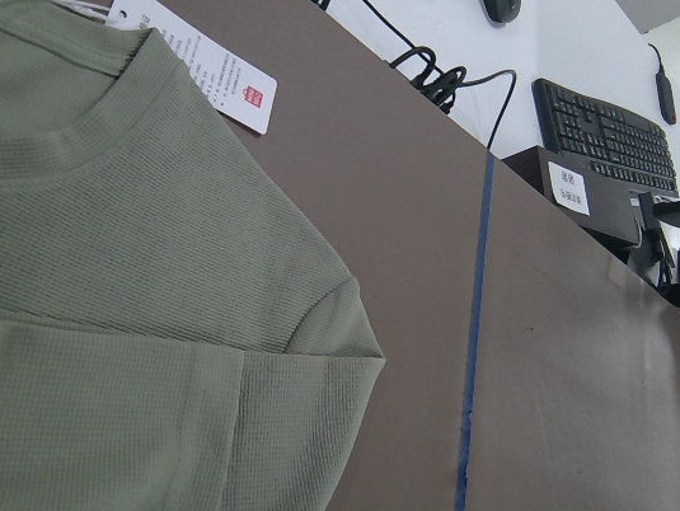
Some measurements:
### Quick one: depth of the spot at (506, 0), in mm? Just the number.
789

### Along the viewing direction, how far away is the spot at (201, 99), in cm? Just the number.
31.4

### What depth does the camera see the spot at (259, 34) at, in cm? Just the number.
36.3

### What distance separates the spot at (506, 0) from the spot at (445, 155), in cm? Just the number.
43.2

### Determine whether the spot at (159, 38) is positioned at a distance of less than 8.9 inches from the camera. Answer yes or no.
no

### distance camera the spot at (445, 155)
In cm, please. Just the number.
46.7

